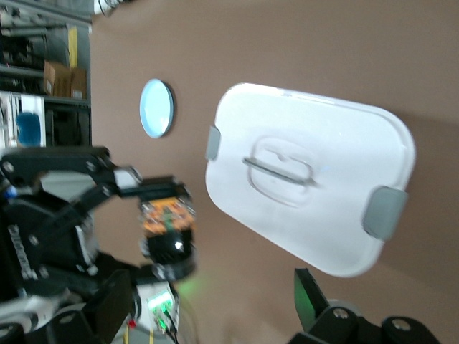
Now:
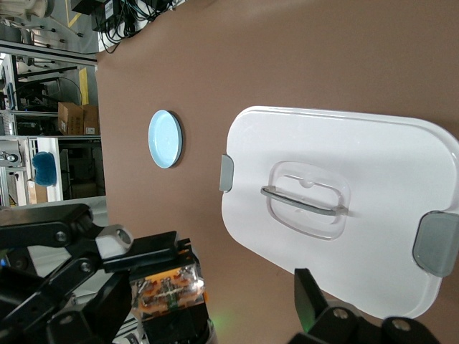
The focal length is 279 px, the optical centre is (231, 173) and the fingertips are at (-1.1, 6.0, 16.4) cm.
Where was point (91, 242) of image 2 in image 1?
[111, 174]
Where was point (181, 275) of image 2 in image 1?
[177, 205]
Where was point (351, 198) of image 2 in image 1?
[318, 172]
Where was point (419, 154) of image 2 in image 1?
[376, 138]
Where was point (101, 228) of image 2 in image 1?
[116, 166]
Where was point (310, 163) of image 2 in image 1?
[288, 140]
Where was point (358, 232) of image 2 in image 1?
[321, 202]
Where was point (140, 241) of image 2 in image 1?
[147, 180]
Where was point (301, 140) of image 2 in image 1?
[282, 118]
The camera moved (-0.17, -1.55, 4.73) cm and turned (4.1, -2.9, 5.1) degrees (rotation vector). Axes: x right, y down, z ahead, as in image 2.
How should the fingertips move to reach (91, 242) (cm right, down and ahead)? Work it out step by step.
Same point in image 1: (111, 174)
Lens distortion: small
Without the rotation = (111, 174) rotated by (-4.1, 2.9, -5.1) degrees = (128, 204)
Shift in y = 204 - 242 = -38 px
Pixels from centre = 204 - 173 = 31 px
Depth = (focal length * move down - pixels from centre * move ahead) / shift = (279 * (-1.55) - 31 * 4.73) / (-38) = (-432.45 - 146.63) / (-38) = -579.08 / (-38) = 15.2 cm
Right of the camera = (x - centre x) * depth / focal length = (91 - 231) * 15.2 / 279 = -7.6 cm
Down from the camera = (y - centre y) * depth / focal length = (242 - 173) * 15.2 / 279 = 3.8 cm
Offset = (right, down, depth) - fingertips = (-7.6, 3.8, 15.2) - (-1.1, 6.0, 16.4) = (-6.5, -2.2, -1.2) cm
Between the fingers? no
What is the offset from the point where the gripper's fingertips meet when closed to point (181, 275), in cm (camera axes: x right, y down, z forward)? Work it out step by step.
Same point in image 1: (177, 205)
Lens distortion: small
Without the rotation = (177, 205) rotated by (-4.1, 2.9, -5.1) degrees = (195, 229)
Shift in y = 229 - 275 = -46 px
Pixels from centre = 229 - 173 = 56 px
Depth = (focal length * move down - pixels from centre * move ahead) / shift = (279 * (-1.55) - 56 * 4.73) / (-46) = (-432.45 - 264.88) / (-46) = -697.33 / (-46) = 15.2 cm
Right of the camera = (x - centre x) * depth / focal length = (181 - 231) * 15.2 / 279 = -2.7 cm
Down from the camera = (y - centre y) * depth / focal length = (275 - 173) * 15.2 / 279 = 5.6 cm
Offset = (right, down, depth) - fingertips = (-2.7, 5.6, 15.2) - (-1.1, 6.0, 16.4) = (-1.6, -0.4, -1.2) cm
Between the fingers? yes
